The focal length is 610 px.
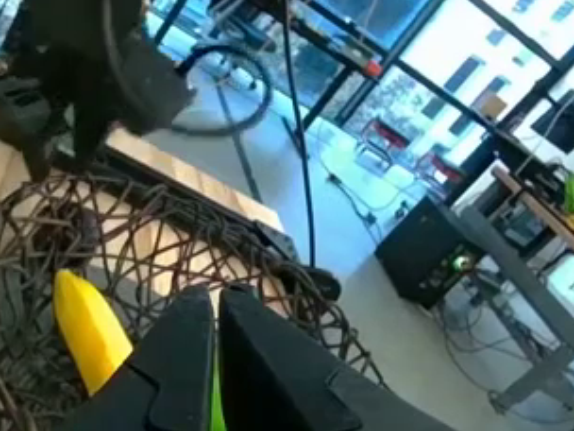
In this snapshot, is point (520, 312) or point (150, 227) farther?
point (520, 312)

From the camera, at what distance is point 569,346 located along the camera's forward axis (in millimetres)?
3086

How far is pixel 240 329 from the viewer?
0.09m

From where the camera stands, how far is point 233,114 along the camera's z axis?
4.32 meters

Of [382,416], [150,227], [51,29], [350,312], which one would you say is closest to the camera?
[382,416]

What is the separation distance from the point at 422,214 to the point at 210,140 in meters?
1.28

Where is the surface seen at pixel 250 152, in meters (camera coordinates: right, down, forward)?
(-0.248, -0.405, 3.948)

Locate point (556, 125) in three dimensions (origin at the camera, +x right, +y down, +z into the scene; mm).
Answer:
(1557, -533, 3972)

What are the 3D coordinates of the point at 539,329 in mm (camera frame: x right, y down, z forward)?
(1295, 600, 3520)

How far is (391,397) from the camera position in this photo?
7.0 cm

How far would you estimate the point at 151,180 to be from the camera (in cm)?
69.7

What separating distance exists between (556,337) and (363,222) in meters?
1.40

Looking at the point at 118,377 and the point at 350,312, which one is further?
the point at 350,312

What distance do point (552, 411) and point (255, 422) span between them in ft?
12.28

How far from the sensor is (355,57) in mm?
4783

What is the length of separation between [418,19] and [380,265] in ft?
6.90

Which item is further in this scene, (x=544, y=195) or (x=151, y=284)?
(x=544, y=195)

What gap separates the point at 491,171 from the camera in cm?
385.7

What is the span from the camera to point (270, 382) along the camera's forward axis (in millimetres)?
73

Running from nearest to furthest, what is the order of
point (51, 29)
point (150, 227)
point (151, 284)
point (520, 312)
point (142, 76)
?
point (51, 29) → point (142, 76) → point (151, 284) → point (150, 227) → point (520, 312)

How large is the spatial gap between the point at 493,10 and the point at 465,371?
112.90 inches

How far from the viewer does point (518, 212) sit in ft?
12.72

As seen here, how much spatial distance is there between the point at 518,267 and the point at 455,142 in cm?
204.0
